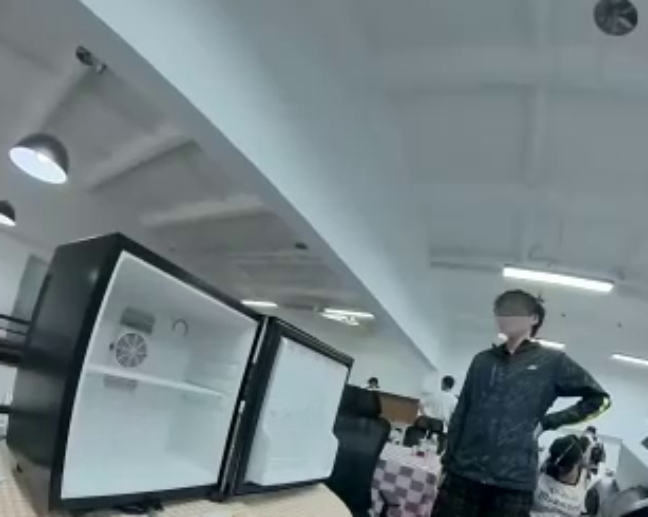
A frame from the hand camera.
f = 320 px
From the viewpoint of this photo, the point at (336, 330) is 597.2 cm away.
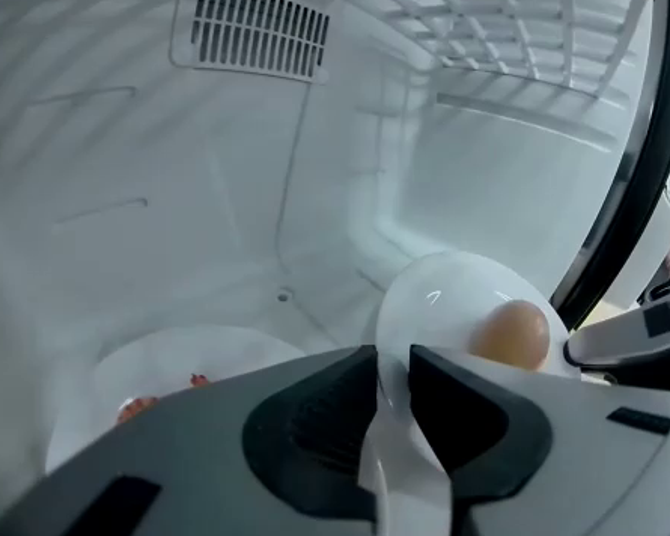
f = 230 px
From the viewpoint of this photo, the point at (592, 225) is 12.2 cm away.
